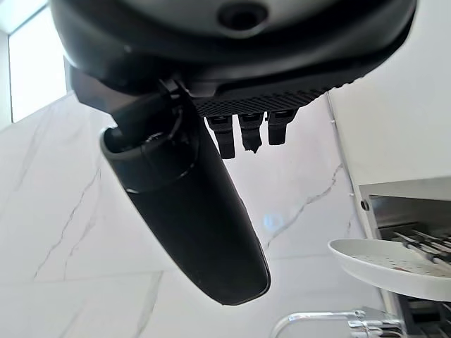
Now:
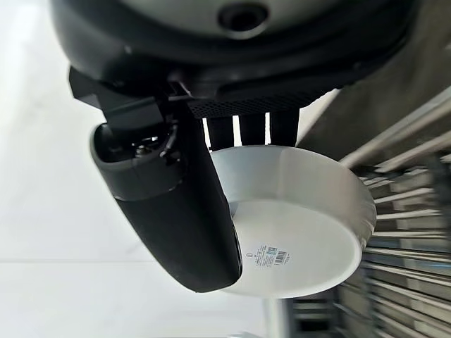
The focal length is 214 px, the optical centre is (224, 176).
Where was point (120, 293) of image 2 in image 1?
hidden
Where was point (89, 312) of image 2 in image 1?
hidden
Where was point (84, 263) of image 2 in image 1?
hidden
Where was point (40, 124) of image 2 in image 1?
hidden
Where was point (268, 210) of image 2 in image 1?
[389, 280]
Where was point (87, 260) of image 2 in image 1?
hidden
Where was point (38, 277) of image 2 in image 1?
hidden
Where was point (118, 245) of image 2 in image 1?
hidden
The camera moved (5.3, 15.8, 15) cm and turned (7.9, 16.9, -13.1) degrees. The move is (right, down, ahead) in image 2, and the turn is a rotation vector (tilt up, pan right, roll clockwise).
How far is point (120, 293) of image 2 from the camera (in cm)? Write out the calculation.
In image 1: hidden, so can't triangulate
Estimated depth ≈ 48.4 cm
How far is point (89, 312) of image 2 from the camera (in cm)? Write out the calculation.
In image 1: hidden, so can't triangulate
Estimated depth ≈ 47.4 cm
